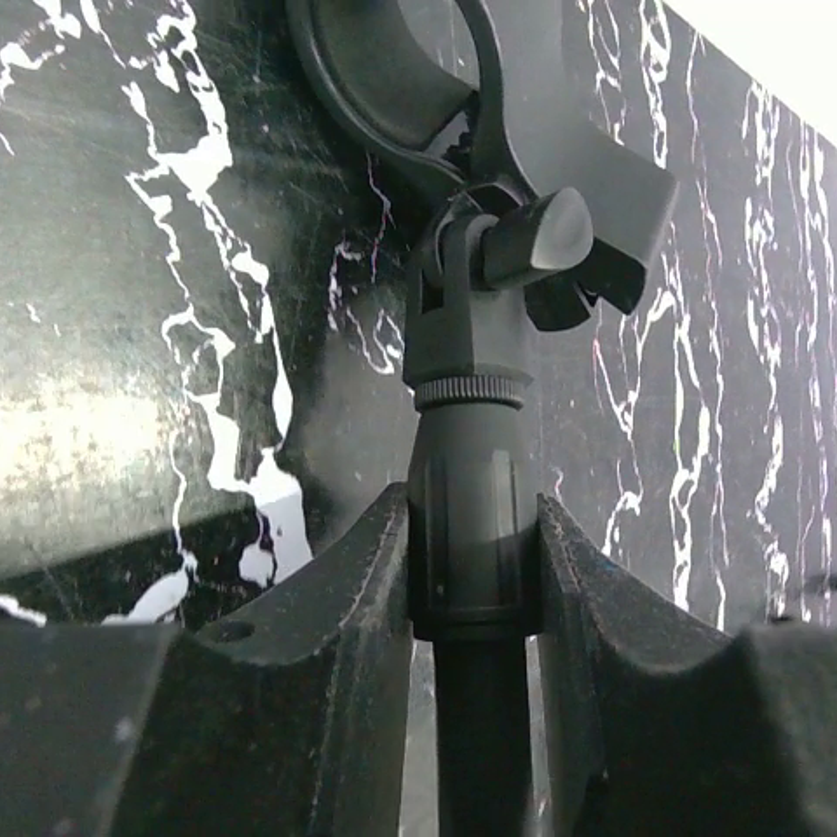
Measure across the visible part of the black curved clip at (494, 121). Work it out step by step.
Physical span ~ 4.1 cm
Edge pixels: (420, 194), (560, 58)
Span in pixels = sqrt((560 - 420)**2 + (194 - 58)**2) = 195 px
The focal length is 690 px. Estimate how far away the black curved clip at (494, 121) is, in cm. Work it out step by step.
Distance from the camera = focal length * physical span / span in pixels = 690 * 4.1 / 195 = 14.5 cm
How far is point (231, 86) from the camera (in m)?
0.134
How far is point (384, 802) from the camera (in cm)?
8.7
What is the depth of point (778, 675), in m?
0.033
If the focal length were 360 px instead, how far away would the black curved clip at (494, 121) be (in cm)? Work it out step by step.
Distance from the camera = focal length * physical span / span in pixels = 360 * 4.1 / 195 = 7.6 cm
